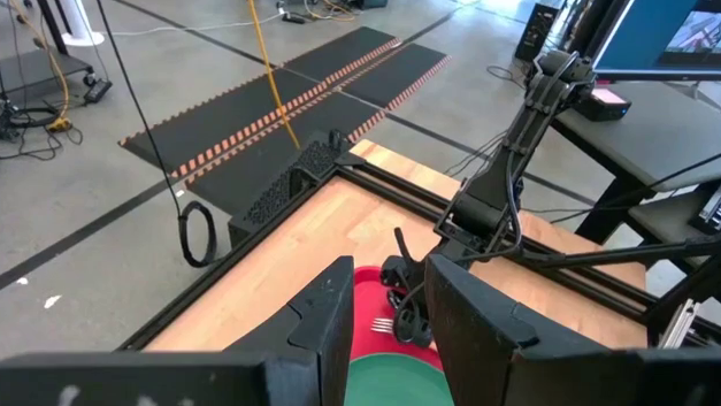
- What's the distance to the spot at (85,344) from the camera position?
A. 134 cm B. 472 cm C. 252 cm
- A. 134 cm
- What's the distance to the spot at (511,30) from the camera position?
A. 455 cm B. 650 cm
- A. 455 cm
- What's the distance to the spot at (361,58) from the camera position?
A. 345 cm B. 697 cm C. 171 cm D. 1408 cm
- A. 345 cm
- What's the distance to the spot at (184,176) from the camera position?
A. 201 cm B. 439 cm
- A. 201 cm
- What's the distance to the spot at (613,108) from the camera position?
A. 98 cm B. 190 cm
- A. 98 cm
